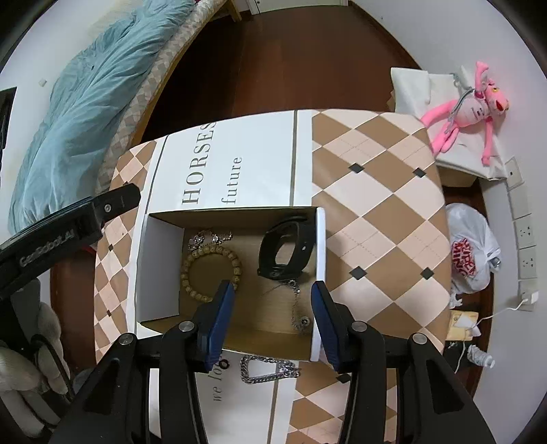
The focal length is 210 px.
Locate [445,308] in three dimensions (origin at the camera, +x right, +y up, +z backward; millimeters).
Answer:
(200, -88, -168)

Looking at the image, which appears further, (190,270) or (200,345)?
(190,270)

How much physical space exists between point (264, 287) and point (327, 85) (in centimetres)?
99.7

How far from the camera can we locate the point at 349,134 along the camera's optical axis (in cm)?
24.0

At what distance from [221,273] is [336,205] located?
153 millimetres

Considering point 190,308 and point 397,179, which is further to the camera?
point 190,308

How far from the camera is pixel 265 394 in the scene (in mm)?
198

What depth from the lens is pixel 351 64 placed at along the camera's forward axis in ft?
2.64

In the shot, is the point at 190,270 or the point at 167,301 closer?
the point at 167,301

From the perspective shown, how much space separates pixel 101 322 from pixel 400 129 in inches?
23.49

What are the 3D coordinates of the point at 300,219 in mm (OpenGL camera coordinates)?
(23, 11, -170)

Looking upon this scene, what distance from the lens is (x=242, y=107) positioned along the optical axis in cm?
87.9

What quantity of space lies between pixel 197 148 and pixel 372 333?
320 millimetres

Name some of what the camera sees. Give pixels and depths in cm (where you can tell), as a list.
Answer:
- pendant (304, 321): 20.8 cm
- open cardboard box (158, 273): 21.2 cm
- wooden bead bracelet (192, 269)
- silver beaded chain (208, 237)
- chunky silver chain (267, 371)
- table (376, 190): 21.8 cm

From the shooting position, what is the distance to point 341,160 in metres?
0.23

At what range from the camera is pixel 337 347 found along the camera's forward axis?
0.227ft

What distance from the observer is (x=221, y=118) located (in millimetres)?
894

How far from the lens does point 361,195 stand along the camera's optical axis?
221mm
